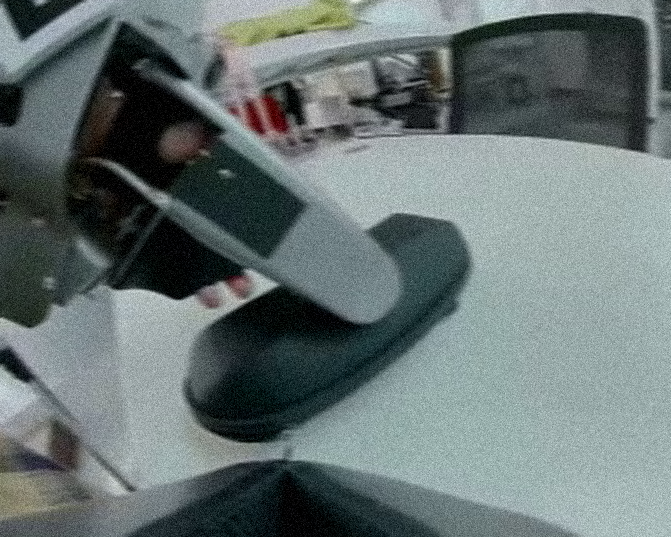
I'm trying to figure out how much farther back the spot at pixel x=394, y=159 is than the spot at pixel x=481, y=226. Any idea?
approximately 22.9cm
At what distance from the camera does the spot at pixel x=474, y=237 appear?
approximately 25.7cm
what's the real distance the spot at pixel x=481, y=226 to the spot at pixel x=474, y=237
approximately 2.2cm
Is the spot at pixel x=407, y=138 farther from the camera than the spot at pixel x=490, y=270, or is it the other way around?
the spot at pixel x=407, y=138
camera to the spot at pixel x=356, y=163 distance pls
approximately 54.0cm
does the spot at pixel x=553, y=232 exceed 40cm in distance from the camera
no
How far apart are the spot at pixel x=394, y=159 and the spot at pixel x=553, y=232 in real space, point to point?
approximately 31.1cm
